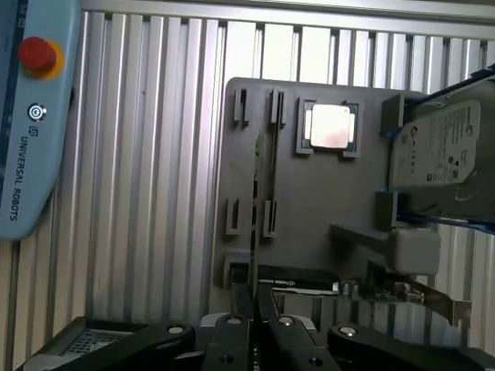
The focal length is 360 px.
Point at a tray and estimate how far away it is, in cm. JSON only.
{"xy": [312, 208], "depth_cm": 36.7}
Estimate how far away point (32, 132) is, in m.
0.331
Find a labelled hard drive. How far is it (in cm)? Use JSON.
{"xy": [452, 154], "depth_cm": 27.0}
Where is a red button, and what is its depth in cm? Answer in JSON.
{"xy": [37, 55], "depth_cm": 31.2}
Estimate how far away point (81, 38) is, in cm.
37.3
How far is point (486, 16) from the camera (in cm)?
37.5
